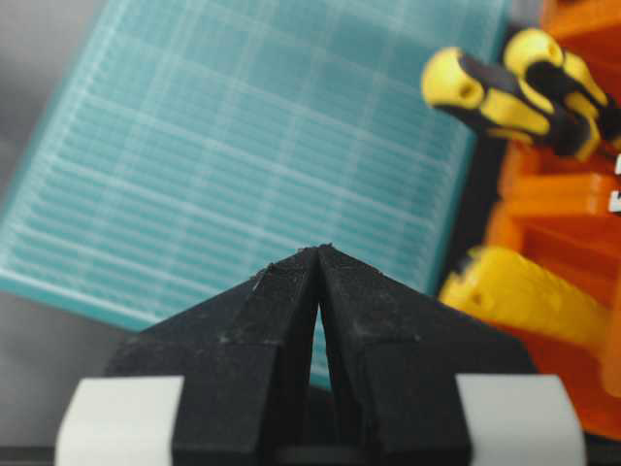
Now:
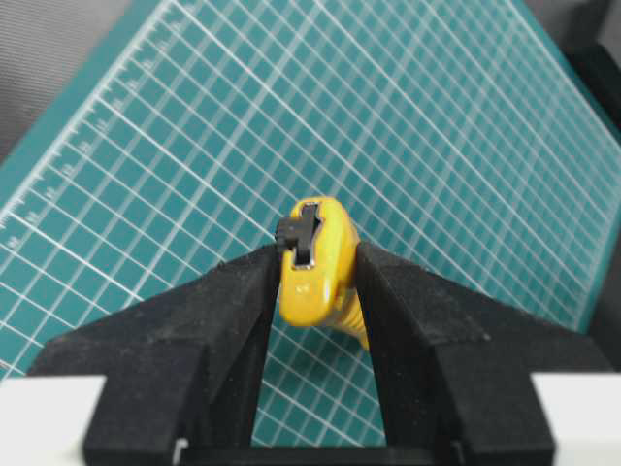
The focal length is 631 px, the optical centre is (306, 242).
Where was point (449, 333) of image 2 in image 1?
on the gripper
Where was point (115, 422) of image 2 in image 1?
on the gripper
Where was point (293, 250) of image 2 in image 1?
moved
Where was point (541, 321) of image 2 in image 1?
on the gripper
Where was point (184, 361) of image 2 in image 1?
on the gripper
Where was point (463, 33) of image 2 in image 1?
out of view
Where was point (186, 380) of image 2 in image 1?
on the gripper
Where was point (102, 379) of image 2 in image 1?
on the gripper
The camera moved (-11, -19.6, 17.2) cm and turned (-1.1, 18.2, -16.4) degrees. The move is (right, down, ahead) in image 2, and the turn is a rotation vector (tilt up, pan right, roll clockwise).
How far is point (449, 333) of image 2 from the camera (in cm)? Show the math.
Same point in image 1: it moves with the camera, so can't triangulate
Depth by eye ≈ 9.3 cm
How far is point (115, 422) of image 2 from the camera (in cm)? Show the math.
Same point in image 1: it moves with the camera, so can't triangulate
Depth by eye ≈ 6.6 cm
